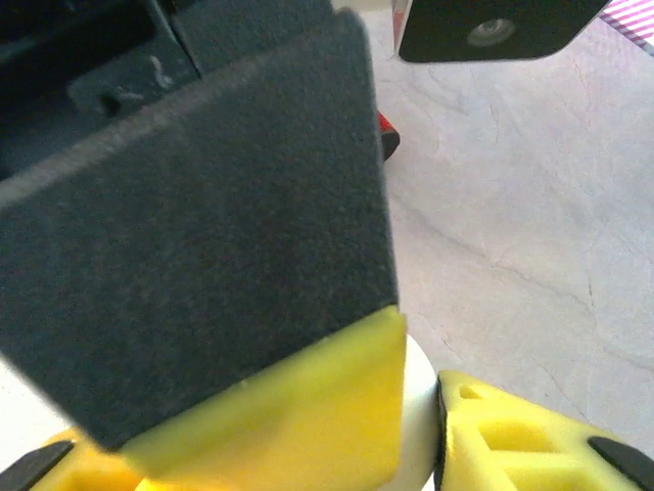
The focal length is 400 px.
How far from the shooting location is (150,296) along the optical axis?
49 millimetres

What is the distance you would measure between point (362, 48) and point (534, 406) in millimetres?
68

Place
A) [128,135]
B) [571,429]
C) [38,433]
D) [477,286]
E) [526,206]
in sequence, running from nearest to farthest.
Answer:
[128,135]
[571,429]
[38,433]
[477,286]
[526,206]

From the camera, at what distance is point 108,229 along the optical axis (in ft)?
0.149

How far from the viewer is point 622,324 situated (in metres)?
0.269

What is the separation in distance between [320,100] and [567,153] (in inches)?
14.87

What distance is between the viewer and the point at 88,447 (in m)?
0.062

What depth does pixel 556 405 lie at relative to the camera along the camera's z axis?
24.1 centimetres

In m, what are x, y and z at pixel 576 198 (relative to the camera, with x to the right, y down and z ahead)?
(0.208, -0.039, 0.324)

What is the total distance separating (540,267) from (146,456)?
0.983 feet

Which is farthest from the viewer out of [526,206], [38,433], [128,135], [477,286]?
[526,206]

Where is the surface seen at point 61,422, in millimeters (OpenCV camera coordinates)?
(-152, 103, 232)

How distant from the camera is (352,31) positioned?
46mm

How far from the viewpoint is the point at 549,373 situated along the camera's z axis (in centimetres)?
25.1

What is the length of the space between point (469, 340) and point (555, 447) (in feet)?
0.698

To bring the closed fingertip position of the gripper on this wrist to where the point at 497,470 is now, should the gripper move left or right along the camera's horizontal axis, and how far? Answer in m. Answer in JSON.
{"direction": "right", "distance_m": 0.023}

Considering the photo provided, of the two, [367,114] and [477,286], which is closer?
[367,114]

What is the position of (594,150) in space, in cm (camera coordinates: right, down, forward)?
(24.2, -8.5, 35.3)

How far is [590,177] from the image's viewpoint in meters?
0.337

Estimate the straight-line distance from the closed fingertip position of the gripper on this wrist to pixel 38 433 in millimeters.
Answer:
226

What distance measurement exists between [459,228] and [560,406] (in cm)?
13.5

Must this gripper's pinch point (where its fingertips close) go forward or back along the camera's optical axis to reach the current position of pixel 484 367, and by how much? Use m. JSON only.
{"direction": "forward", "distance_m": 0.160}

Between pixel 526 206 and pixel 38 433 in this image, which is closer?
pixel 38 433

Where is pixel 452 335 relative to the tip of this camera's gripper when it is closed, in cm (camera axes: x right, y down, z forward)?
(8.4, 2.3, 17.1)

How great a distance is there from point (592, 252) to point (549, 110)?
15.7cm

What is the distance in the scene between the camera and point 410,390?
3.14 inches

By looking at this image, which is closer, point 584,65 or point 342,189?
point 342,189
